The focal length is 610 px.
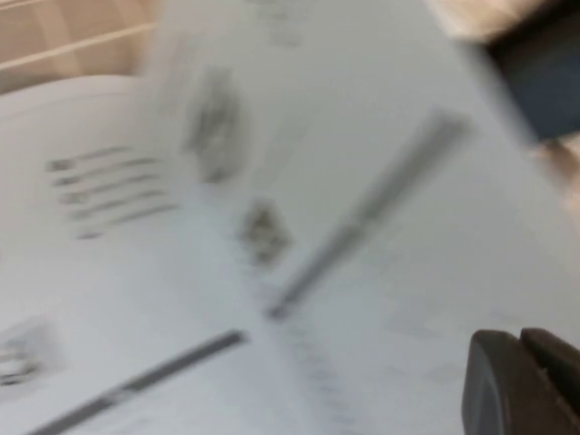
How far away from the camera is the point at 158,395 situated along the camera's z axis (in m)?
0.301

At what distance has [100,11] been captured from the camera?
0.387 m

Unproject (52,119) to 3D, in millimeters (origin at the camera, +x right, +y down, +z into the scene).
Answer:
(-137, -57, 350)

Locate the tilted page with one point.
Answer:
(362, 175)

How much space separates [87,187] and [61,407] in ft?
0.390

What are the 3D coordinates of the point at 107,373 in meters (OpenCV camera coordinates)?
(-0.091, 0.077, 0.300)

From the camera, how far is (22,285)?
1.015 ft

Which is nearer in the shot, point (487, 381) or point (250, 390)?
point (487, 381)

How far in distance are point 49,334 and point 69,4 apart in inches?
8.22

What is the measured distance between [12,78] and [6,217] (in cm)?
8.6

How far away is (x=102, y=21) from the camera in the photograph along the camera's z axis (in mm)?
384

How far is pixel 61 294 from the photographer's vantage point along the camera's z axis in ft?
1.024

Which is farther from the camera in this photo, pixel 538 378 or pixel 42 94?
pixel 42 94

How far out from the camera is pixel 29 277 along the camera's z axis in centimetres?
31.2

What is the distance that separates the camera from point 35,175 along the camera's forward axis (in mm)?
334

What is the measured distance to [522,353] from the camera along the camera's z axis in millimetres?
100

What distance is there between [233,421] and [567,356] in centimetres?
23.2
